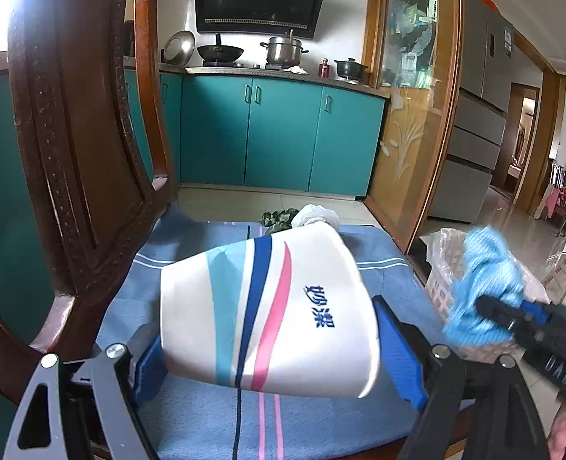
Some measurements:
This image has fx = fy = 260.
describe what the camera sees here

A gripper is around a white striped container above a blue-covered table, with a carved wooden chair on the left, teal cabinets and cookware behind, and another gripper holding something light blue on the right.

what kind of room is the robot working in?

It's in a home kitchen.

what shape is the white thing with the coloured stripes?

It's roughly cylindrical, like a cup lying on its side.

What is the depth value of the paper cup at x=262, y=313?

96 millimetres

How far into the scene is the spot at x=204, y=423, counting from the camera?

169 millimetres

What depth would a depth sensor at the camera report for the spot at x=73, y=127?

155 millimetres

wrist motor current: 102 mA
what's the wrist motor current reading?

102 mA

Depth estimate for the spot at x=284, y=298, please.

102 millimetres

